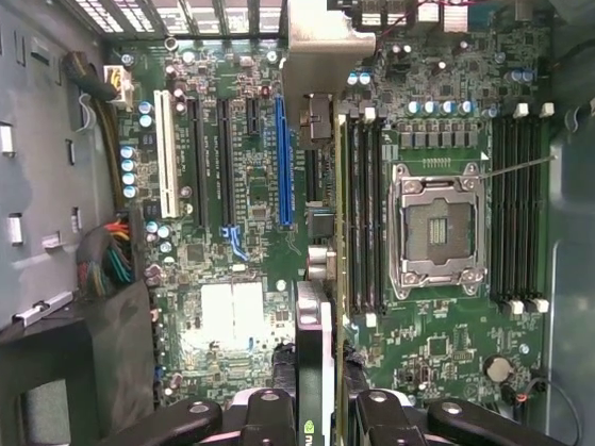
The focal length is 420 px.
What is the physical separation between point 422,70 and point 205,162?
0.17 metres

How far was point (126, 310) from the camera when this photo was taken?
0.778 feet

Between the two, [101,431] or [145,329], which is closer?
[101,431]

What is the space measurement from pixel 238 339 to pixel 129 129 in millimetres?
170

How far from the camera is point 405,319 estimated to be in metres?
0.32

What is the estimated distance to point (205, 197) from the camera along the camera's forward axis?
0.30 meters

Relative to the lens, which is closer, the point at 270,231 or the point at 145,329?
the point at 145,329

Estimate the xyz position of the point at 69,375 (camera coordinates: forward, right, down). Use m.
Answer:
(0.179, -0.100, 0.067)

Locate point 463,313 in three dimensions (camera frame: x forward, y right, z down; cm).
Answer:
(32.8, 13.1, 7.2)

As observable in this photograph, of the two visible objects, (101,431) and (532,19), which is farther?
(532,19)

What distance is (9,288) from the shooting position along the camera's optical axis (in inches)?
6.74

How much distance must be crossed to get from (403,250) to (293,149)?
112mm

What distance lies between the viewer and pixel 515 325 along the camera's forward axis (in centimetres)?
33.3

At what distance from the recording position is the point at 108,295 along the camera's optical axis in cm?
23.2

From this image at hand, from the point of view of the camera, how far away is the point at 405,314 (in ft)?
1.06

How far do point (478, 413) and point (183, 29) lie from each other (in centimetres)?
28.0

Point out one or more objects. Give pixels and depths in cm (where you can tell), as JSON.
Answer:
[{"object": "green motherboard", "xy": [446, 337], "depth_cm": 32.8}, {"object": "gpu", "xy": [315, 369]}]

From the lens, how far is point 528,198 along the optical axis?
1.063 ft
